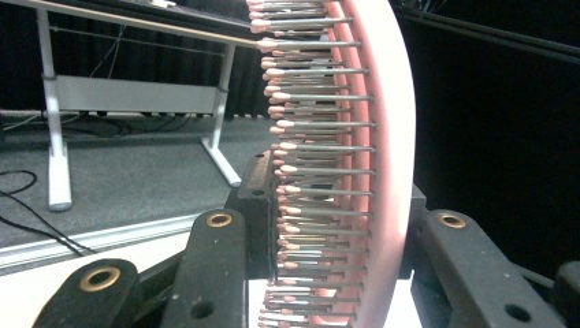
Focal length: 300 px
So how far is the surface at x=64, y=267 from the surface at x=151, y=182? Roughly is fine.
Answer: 1.2 m.
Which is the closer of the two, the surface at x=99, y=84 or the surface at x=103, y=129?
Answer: The surface at x=99, y=84.
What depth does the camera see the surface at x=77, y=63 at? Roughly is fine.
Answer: 1.4 m.
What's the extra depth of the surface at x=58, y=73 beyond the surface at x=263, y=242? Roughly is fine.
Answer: 1.3 m.
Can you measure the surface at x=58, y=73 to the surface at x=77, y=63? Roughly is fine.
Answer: 0.1 m.
